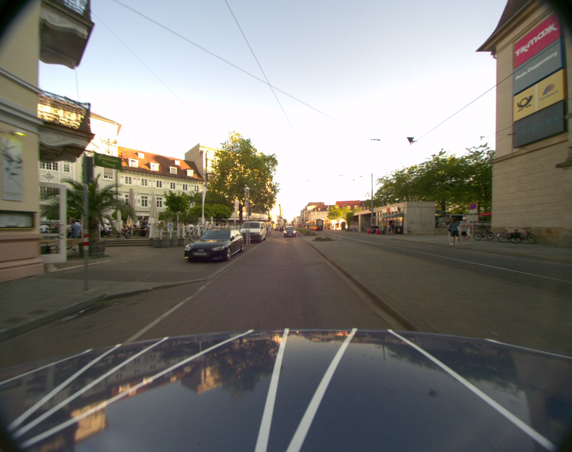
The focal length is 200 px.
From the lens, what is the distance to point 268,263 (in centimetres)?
898

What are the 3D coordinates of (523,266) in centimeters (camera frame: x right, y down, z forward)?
(866, 139, 737)

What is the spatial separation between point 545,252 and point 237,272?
52.3ft

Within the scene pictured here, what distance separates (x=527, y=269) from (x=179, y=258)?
14.0 metres

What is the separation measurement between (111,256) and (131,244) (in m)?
3.18

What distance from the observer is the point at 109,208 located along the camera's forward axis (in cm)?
1079

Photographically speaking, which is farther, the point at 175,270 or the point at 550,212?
the point at 550,212

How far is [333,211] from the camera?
7895 centimetres

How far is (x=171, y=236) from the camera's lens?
13611 mm

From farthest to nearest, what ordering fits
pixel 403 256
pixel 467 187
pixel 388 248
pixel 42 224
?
pixel 467 187 → pixel 388 248 → pixel 403 256 → pixel 42 224

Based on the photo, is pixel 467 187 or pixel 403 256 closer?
pixel 403 256

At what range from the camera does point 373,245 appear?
14.7m

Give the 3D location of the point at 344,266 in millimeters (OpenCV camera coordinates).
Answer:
(2023, 1360, 7131)

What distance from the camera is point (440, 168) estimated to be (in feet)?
100

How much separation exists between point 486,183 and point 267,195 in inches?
1395

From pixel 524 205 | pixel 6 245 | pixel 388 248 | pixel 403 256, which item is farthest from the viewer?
pixel 524 205

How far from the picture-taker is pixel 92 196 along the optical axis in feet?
32.8

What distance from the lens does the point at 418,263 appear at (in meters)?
8.11

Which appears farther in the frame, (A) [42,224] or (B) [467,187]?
(B) [467,187]

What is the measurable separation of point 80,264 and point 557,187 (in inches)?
1065

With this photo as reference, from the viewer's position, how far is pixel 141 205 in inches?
1462

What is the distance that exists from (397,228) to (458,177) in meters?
12.9

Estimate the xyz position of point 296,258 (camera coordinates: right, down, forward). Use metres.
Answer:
(0.46, 1.51, 10.06)
